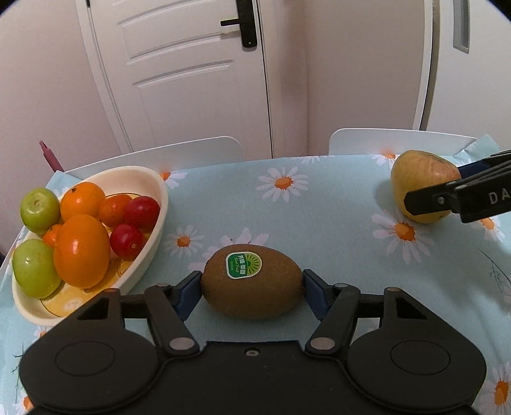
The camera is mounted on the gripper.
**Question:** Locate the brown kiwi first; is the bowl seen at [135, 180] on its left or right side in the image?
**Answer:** Left

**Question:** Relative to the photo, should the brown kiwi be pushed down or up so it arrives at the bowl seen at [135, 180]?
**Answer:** Up

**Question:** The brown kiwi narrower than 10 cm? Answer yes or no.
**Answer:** Yes

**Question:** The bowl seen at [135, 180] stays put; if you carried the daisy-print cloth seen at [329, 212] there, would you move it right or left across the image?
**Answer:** Left

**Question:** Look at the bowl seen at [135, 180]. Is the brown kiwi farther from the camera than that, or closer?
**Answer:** Closer

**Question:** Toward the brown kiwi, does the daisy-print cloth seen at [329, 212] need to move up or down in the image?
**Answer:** Down

